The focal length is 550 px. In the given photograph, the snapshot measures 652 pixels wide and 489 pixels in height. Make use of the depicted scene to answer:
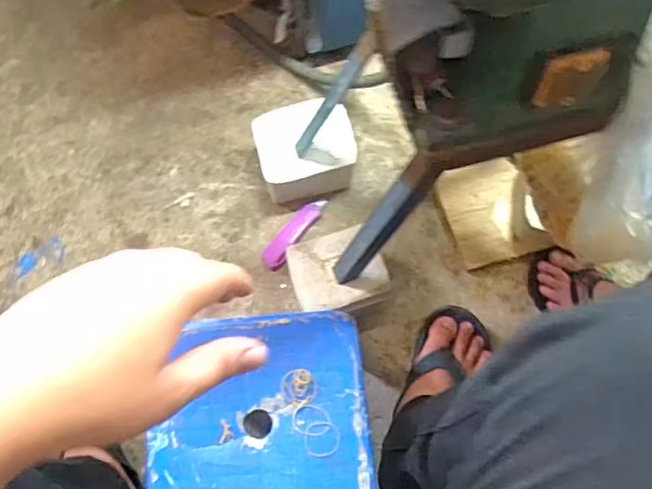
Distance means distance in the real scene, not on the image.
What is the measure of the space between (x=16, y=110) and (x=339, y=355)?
2.529 ft

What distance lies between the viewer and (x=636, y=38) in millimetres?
491

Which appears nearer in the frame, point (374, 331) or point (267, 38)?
point (374, 331)

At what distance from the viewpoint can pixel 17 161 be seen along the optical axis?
0.959 m

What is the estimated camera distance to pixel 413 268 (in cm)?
89.8

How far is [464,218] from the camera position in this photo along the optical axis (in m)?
0.907

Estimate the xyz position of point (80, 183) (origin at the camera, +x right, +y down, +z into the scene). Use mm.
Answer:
(-429, -106, 949)

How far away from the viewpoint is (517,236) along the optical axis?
89.5 centimetres

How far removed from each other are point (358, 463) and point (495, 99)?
40.9 centimetres

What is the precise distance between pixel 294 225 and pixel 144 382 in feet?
2.175

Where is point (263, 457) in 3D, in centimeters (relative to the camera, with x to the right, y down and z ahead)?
(-7.3, 24.6, 61.6)

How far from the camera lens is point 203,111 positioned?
996mm

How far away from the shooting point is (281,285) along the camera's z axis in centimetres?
87.9

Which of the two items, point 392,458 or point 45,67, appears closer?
point 392,458

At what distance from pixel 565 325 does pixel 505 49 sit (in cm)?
24.5

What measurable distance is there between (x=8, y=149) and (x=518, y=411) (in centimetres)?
95.7

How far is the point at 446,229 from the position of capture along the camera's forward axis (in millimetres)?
908

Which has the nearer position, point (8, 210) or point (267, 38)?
point (8, 210)

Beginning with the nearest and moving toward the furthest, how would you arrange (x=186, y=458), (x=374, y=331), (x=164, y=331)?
1. (x=164, y=331)
2. (x=186, y=458)
3. (x=374, y=331)

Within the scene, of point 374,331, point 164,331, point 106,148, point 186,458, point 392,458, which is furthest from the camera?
point 106,148

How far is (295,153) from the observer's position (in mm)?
873

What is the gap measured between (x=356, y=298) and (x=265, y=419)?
0.240 m

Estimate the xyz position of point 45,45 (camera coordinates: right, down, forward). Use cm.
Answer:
(-53.1, -37.6, 103.9)
